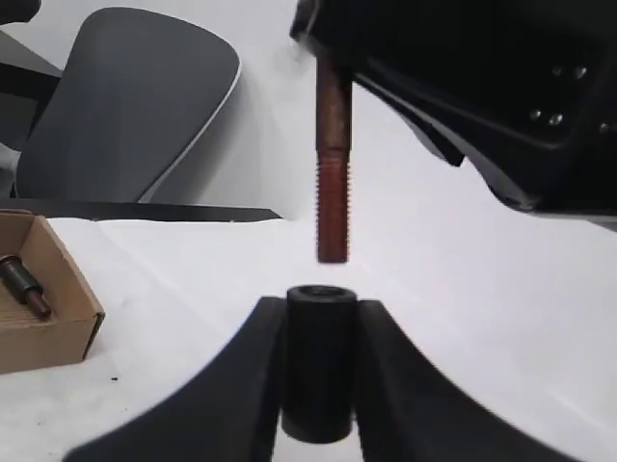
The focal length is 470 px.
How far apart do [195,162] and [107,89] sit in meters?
0.229

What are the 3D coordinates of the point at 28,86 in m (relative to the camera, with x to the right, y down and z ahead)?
(-0.681, -0.303, 1.166)

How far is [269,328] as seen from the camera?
3.89 inches

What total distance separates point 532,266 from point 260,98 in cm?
55.6

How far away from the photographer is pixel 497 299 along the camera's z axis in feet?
2.187

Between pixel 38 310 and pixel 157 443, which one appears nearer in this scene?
pixel 157 443

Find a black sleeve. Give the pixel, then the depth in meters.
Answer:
(319, 366), 0.106 meters

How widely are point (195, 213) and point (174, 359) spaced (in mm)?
356

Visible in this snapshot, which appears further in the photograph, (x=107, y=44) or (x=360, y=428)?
(x=107, y=44)

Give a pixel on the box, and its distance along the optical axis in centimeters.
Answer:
(52, 342), 31.0 centimeters

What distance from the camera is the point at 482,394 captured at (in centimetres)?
50.9

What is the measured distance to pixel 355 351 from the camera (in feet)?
0.351

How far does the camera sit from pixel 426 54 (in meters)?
0.108

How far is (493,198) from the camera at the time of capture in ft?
2.225

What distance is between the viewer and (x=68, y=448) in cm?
26.4

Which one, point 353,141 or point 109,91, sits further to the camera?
point 109,91

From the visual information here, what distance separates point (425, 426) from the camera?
6.7cm

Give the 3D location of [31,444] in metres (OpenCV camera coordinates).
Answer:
(-0.149, 0.126, 0.257)

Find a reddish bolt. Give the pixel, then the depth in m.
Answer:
[334,182], 0.118 m

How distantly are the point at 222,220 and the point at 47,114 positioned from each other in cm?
62.4
